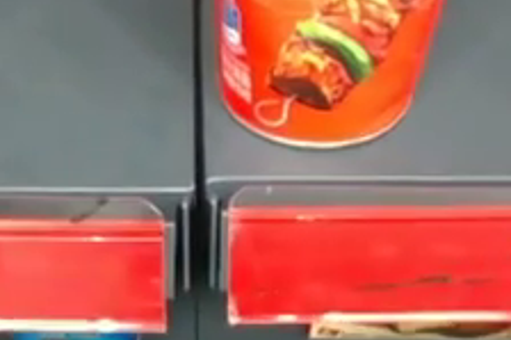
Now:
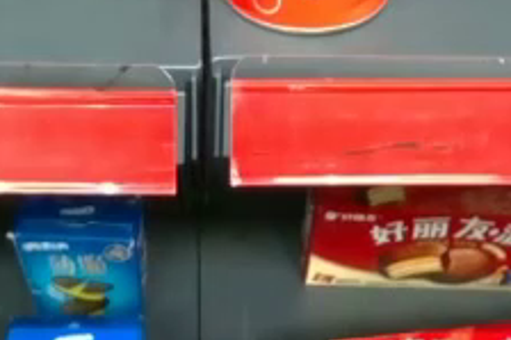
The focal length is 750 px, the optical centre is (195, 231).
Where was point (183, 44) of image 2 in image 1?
[175, 158]
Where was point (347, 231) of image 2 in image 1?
hidden
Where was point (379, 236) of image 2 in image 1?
hidden
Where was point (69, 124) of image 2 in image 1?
[40, 257]
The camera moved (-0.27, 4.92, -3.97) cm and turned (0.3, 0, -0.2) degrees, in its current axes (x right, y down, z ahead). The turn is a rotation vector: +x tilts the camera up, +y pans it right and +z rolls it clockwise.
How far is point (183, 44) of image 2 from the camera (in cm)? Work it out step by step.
Match in image 1: (175, 158)
Lens distortion: small
With the camera's turn undone = (175, 158) rotated by (-0.3, 0, 0.2) degrees = (175, 162)
Parallax in y = 162 - 44 = 118 px
Pixels from centre = 162 - 231 = -69 px
Depth = (focal length · move down - pixels from centre · move ahead) / parallax = (750 · 4.92 - (-69) · (-3.97)) / 118 = (3690 - 273.93) / 118 = 3416.07 / 118 = 28.9 cm
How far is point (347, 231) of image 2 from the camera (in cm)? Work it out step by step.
Match in image 1: hidden, so can't triangulate
Depth ≈ 66.4 cm
